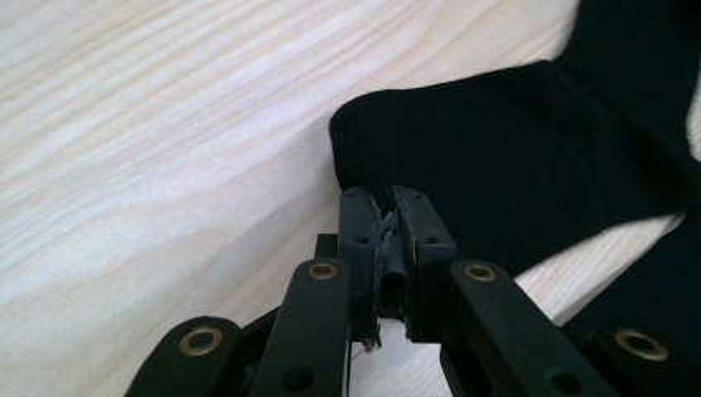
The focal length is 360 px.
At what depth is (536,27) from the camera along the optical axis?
0.179 meters

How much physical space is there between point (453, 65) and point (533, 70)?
41mm

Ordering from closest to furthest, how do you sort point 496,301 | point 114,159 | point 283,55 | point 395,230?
point 496,301 → point 395,230 → point 114,159 → point 283,55

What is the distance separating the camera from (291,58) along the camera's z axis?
143 mm

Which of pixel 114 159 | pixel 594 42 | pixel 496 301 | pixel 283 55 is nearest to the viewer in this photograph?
pixel 496 301

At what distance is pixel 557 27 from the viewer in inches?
7.19

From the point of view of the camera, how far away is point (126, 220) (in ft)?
0.374

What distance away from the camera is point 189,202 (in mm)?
120

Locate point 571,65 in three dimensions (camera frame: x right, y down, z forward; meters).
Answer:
(0.110, -0.067, 0.178)

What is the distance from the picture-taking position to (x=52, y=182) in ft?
0.368

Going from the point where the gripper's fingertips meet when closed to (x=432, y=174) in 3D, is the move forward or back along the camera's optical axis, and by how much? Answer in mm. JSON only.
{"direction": "forward", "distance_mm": 22}

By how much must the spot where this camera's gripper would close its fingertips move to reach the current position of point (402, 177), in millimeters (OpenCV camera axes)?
(9, -15, 16)

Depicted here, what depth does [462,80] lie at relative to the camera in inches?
6.26

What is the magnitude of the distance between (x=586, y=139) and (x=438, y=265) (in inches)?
5.26

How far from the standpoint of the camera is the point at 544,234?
0.139 metres

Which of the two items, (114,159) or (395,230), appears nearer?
(395,230)

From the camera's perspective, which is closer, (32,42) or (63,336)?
(63,336)

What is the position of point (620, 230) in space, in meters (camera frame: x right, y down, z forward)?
(0.117, 0.014, 0.154)

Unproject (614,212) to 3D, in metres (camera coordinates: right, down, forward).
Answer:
(0.116, 0.006, 0.156)

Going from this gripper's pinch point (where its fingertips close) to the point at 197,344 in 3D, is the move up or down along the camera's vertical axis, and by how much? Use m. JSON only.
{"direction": "down", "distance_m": 0.017}

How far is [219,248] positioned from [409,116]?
8.6cm

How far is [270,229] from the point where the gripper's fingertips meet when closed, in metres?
0.039

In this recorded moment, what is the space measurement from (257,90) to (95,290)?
8.5 cm

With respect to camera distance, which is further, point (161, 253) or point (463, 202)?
point (463, 202)

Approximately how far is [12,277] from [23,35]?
8.2cm

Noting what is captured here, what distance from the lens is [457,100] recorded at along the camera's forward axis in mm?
154

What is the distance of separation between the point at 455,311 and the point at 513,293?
0.45 inches
